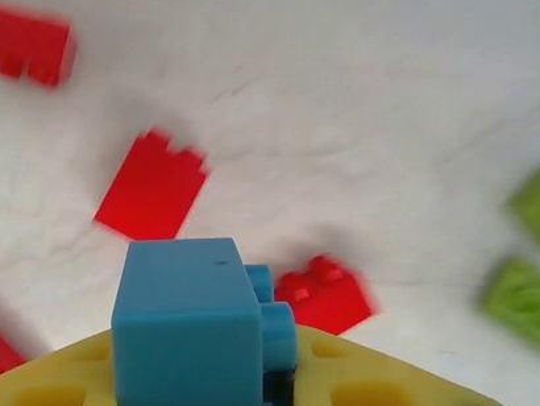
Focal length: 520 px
Prompt: Based on this photo, what's the distance between the surface at <376, 193> and the surface at <142, 355>?
Response: Roughly 8.0 inches

Prompt: The surface at <77, 327> and the surface at <381, 405>: which is further from the camera?
Response: The surface at <77, 327>

Prompt: Seen from the camera, which is farther off, the surface at <360, 389> or the surface at <125, 132>?
Response: The surface at <125, 132>

Prompt: distance from camera to the surface at <142, 355>?
Response: Roughly 2.4 inches

Prompt: Say the depth of the surface at <401, 193>.
Response: Roughly 10.0 inches

Prompt: Tell me the distance between the surface at <125, 132> and the surface at <77, 327>.
Response: Roughly 3.5 inches

Prompt: From this vantage point, how far off is the surface at <376, 193>?
Response: Roughly 9.9 inches

